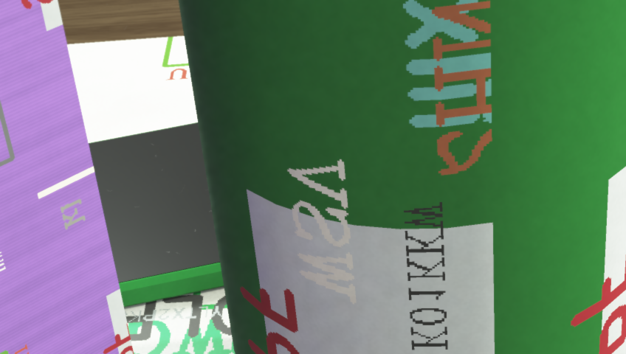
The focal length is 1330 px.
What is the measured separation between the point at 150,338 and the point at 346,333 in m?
0.12

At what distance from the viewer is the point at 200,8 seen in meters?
0.22

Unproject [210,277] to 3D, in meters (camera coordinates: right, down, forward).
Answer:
(-0.028, 0.027, 0.360)

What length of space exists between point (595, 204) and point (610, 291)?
0.075 ft

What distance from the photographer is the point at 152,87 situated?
45.8cm

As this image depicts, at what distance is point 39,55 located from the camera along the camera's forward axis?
18.5 centimetres

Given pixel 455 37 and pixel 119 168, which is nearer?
pixel 455 37

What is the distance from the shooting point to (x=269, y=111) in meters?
0.22

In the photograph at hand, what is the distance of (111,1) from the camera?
6.628 feet

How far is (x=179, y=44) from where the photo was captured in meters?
0.48

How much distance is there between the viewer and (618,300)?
0.806 ft

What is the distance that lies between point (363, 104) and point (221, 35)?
1.08 inches

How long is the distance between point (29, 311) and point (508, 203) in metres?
0.08

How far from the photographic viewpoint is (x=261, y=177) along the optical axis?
228 millimetres

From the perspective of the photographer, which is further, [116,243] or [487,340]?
[116,243]

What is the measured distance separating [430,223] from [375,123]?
2.1 cm

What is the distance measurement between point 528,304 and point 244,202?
0.05m

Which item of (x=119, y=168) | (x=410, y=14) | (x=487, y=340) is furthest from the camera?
(x=119, y=168)

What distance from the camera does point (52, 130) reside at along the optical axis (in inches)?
7.54

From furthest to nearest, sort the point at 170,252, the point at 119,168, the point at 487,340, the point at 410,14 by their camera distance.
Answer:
the point at 119,168 → the point at 170,252 → the point at 487,340 → the point at 410,14

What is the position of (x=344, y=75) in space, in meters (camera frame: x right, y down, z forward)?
(0.005, -0.016, 0.205)

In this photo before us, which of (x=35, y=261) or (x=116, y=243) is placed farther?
(x=116, y=243)

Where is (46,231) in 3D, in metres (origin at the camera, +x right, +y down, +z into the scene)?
(-0.040, 0.008, 0.198)
